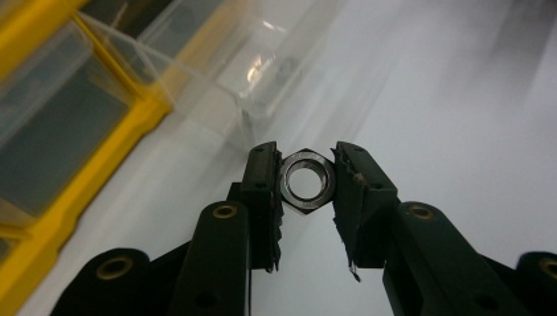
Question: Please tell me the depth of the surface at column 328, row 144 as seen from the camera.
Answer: The camera is 9.1 in from the surface at column 328, row 144.

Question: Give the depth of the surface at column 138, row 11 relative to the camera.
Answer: Roughly 8.8 in.

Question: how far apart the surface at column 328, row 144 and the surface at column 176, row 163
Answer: Estimated: 4.9 in.

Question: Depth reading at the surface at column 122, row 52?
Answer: I'd say 6.4 in.

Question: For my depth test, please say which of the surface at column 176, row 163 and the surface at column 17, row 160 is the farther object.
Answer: Looks like the surface at column 176, row 163.

